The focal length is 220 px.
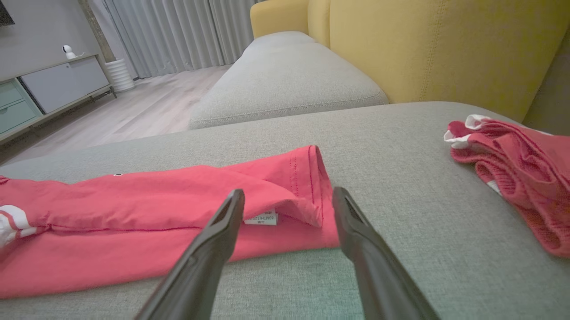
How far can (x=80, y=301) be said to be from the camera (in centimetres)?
15.6

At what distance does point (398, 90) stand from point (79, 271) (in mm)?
665

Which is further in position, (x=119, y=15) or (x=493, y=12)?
(x=119, y=15)

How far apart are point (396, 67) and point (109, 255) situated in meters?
0.66

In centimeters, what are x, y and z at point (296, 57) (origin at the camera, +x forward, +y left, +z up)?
(90.5, -4.5, 50.2)

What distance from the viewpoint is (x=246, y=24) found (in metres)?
3.07

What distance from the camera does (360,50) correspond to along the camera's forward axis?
2.643 ft

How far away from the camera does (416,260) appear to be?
0.15 m

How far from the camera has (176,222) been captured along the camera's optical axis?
7.23 inches

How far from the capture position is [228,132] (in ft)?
1.18

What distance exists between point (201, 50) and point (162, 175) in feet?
12.29

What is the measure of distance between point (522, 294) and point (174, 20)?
4.05m

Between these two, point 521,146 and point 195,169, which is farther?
point 195,169

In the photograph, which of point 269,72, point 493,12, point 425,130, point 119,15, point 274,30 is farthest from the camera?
point 119,15

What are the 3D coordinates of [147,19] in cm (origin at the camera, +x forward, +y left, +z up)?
(297.5, 193.8, 222.9)

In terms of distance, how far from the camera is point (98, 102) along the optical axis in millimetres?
2530

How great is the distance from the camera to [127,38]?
3.11 meters
